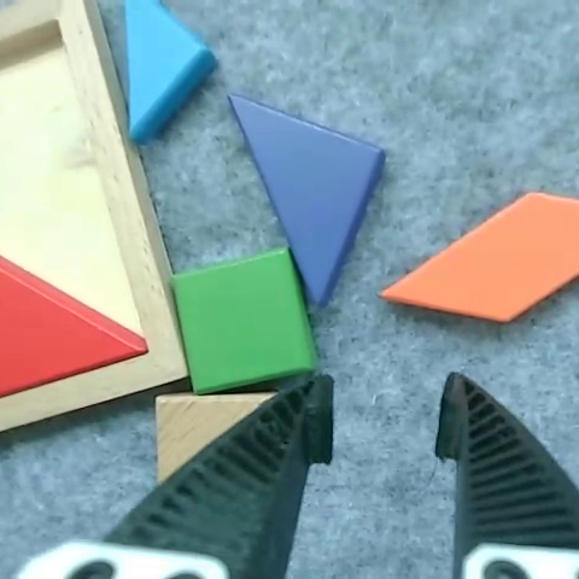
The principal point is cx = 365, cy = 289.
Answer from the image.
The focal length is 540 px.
Camera-frame coordinates of the green square (x right, y down, z forward), in centimeters?
(-3.6, 0.9, 15.6)
